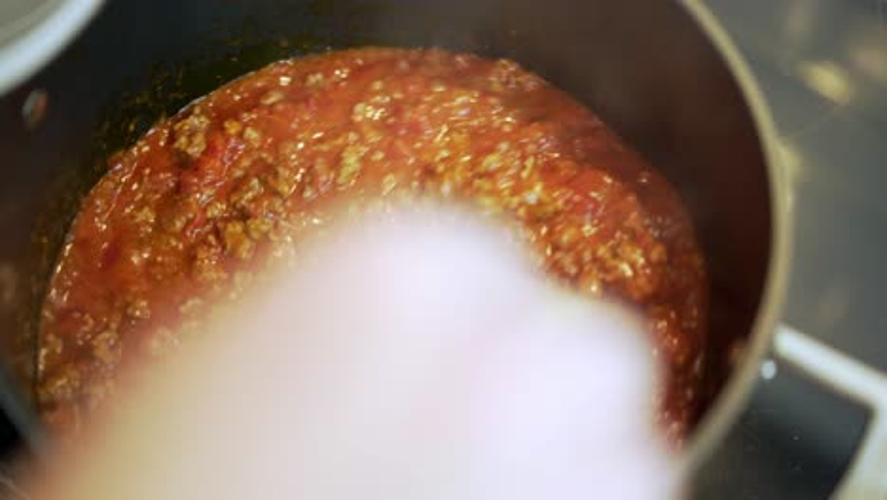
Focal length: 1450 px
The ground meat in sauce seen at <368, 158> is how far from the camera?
19.0 in
